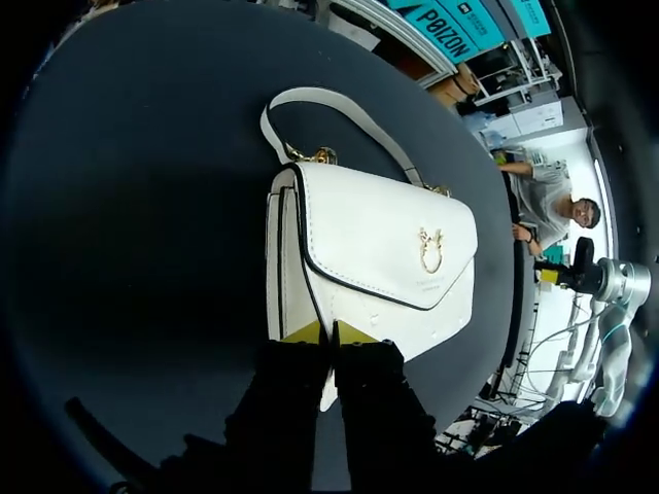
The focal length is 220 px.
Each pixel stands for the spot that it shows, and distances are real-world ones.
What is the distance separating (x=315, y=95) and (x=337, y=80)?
5.4cm

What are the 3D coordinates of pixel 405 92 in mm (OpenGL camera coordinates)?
(116, 233, -258)

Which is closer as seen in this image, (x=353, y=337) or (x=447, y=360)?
(x=353, y=337)

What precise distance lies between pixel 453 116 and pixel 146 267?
1.799ft

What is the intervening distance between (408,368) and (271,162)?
0.831 feet

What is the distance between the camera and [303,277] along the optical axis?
10.7 centimetres

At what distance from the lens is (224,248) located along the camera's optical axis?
0.126m

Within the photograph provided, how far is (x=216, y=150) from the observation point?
124 millimetres

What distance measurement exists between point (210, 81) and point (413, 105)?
0.911 feet

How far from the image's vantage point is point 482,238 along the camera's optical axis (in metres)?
0.357

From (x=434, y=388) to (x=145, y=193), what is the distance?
1.305ft

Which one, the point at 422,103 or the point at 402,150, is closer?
the point at 402,150

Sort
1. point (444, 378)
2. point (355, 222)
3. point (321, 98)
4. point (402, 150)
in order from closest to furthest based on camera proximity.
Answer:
point (355, 222)
point (321, 98)
point (402, 150)
point (444, 378)

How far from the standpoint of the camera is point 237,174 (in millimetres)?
132

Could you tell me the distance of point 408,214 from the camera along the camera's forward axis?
13.0cm

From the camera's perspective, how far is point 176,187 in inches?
4.31

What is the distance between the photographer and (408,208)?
5.14 inches

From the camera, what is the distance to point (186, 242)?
0.371 feet

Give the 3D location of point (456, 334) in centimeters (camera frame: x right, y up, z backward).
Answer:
(20.1, -14.2, -28.0)

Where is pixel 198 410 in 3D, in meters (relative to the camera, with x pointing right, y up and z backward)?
(-0.094, -0.118, -0.100)

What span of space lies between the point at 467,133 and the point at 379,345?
1.784ft

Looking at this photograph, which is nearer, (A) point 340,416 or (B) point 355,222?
(B) point 355,222

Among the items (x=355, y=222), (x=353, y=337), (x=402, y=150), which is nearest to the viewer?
(x=353, y=337)
